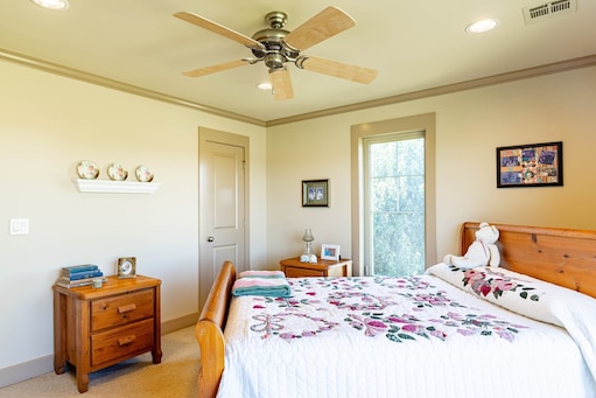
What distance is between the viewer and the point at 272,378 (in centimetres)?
140

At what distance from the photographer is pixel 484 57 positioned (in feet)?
8.74

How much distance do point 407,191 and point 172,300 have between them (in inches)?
108

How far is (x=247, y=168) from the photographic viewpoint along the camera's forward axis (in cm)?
442

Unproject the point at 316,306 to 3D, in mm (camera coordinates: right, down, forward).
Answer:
(109, 644, 2038)

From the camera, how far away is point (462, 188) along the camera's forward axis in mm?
3222

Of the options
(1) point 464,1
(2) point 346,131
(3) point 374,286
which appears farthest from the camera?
(2) point 346,131

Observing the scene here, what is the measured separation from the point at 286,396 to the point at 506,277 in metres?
1.58

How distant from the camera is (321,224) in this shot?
413cm

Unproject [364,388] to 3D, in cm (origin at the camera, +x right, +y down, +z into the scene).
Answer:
(28, 79, 143)

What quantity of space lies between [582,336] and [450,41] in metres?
1.90

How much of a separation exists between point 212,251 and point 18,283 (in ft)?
6.05

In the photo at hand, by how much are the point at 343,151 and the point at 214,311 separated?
280 centimetres

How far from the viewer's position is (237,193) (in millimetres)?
4290

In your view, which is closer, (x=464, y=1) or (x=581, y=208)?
(x=464, y=1)

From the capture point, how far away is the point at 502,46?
8.10 ft

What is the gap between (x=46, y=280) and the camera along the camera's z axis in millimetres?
2649

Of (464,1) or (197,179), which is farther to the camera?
(197,179)

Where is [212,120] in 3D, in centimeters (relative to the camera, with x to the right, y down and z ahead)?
(-101, -92, 400)

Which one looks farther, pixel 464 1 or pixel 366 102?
pixel 366 102

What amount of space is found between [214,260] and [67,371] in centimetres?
170

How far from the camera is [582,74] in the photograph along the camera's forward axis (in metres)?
2.71

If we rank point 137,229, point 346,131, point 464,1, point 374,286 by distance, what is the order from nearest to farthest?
point 464,1
point 374,286
point 137,229
point 346,131
